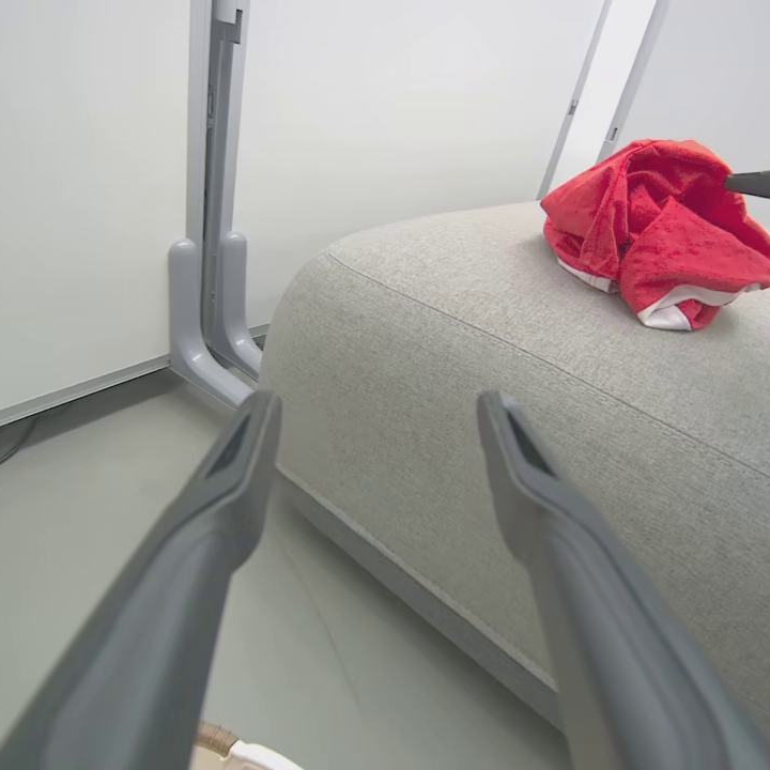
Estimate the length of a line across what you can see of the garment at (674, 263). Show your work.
Physical size ≈ 14.1 cm
Opposite edges: (608, 157), (710, 321)
Size in pixels = √((710 − 608)² + (321 − 157)²) = 193 px
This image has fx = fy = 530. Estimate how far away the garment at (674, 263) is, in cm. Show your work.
Depth = focal length × physical size ÷ size in pixels = 530 × 14.1 ÷ 193 = 38.7 cm
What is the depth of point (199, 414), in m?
0.750
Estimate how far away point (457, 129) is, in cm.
102.5
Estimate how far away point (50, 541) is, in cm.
53.7
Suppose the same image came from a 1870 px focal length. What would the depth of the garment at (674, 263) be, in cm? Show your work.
Depth = focal length × physical size ÷ size in pixels = 1870 × 14.1 ÷ 193 = 136.6 cm
